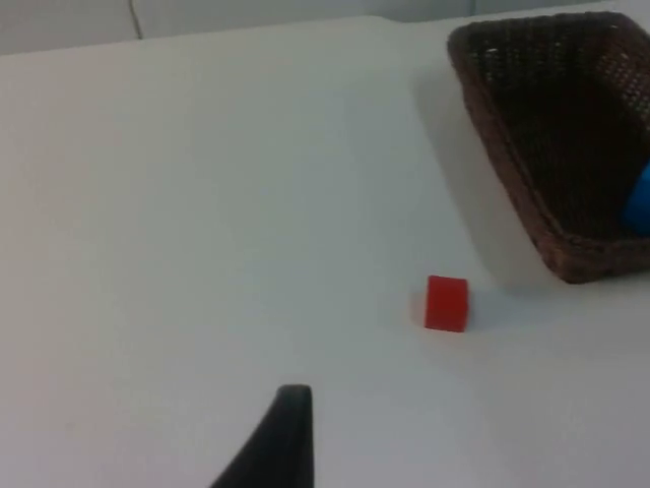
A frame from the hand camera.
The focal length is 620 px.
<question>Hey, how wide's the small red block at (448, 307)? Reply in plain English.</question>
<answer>I'd estimate 2.8 centimeters.</answer>
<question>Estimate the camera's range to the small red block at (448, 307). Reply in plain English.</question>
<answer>It's about 44.0 centimeters away.</answer>
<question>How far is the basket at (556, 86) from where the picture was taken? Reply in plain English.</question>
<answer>Around 62.8 centimeters.</answer>
